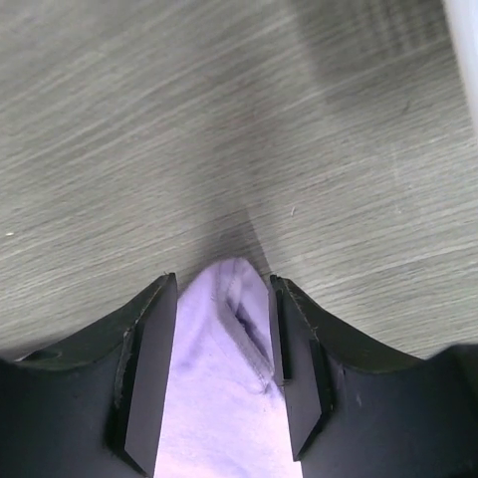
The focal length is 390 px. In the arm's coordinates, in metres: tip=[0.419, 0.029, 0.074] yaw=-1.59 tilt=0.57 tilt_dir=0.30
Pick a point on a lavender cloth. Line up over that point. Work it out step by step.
Lavender cloth: at (225, 428)
Where the gripper would land: (246, 239)
Gap right in the image ≈ -0.007 m
Gap up in the image ≈ -0.106 m
Image right, in the arm's axes = (cos(yaw), sin(yaw)) = (cos(-1.59), sin(-1.59)) = (-0.019, -1.000)
Image up, in the arm's axes = (-sin(yaw), cos(yaw)) = (1.000, -0.019)
Move = gap right × image right + gap up × image up = -0.007 × (-0.019, -1.000) + (-0.106) × (1.000, -0.019) = (-0.106, 0.009) m
Goal = tip + move = (0.419, 0.029) + (-0.106, 0.009) = (0.313, 0.038) m
Length of the move = √((-0.106)² + 0.009²) = 0.106 m
Lined up to begin with (within 0.02 m)? 0.106 ≥ 0.02, so no
